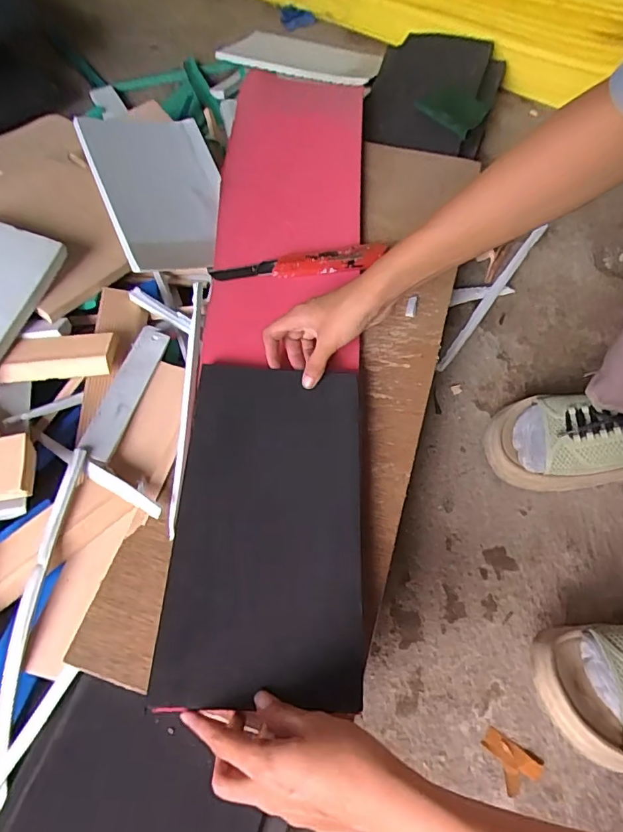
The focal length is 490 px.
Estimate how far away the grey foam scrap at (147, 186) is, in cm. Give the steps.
Edge pixels: (131, 117), (193, 270)
Physical span ≈ 20.0 cm
Span in the image = √((193 - 131)² + (270 - 117)²) = 165 px
Distance = focal length × physical span / span in the image = 490 × 20.0 / 165 = 59.4 cm
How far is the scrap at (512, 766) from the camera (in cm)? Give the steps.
Edge pixels: (487, 729), (519, 792)
Physical span ≈ 5.8 cm
Span in the image = √((519 - 487)² + (792 - 729)²) = 71 px
Distance = focal length × physical span / span in the image = 490 × 5.8 / 71 = 40.0 cm
